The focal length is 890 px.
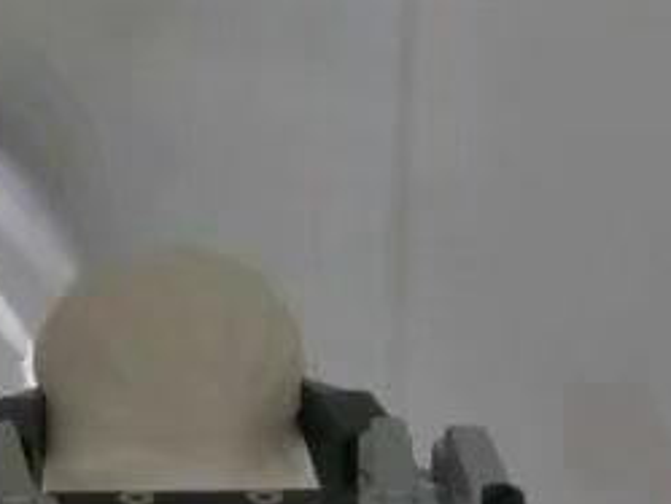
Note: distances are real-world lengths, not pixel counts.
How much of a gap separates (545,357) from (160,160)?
0.209 metres

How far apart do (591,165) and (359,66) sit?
141mm

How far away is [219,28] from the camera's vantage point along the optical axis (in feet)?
1.517

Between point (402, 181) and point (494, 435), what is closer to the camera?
point (494, 435)

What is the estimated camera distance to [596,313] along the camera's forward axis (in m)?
0.436

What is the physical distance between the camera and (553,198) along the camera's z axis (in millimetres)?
456

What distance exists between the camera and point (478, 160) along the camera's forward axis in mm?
494

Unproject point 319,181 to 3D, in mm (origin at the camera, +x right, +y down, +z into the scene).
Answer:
(-11, -39, 497)

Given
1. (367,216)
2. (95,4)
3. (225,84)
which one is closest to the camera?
(95,4)

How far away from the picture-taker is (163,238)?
0.442 metres

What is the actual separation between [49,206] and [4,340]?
2.68 inches

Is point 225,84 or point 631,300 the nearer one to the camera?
point 631,300

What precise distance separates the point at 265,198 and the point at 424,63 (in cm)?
12.9

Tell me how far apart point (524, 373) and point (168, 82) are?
227 mm

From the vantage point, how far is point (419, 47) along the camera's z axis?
53.2cm

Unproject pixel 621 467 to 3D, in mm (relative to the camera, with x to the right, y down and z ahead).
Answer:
(119, 92, 423)

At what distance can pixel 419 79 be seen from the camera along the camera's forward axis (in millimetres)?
531

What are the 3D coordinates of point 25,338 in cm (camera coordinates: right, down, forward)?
(-14.0, 4.0, 38.8)

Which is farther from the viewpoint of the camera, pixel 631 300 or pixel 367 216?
pixel 367 216

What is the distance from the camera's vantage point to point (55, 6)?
41.1 centimetres

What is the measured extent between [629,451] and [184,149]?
9.60 inches

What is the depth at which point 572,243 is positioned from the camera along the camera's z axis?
1.466 ft

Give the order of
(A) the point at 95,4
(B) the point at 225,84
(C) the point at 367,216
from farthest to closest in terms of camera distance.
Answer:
(C) the point at 367,216
(B) the point at 225,84
(A) the point at 95,4
